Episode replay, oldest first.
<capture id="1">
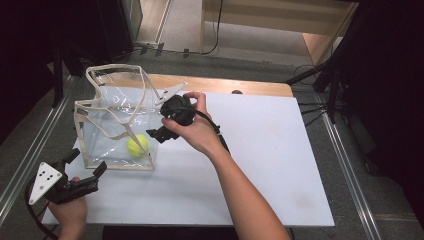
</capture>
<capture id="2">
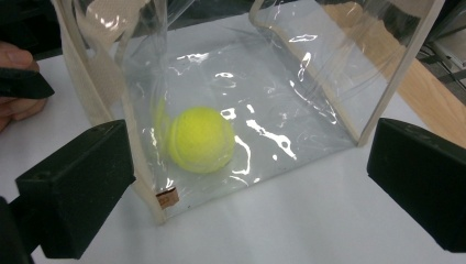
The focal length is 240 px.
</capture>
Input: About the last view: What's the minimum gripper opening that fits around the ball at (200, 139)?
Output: 0.065 metres
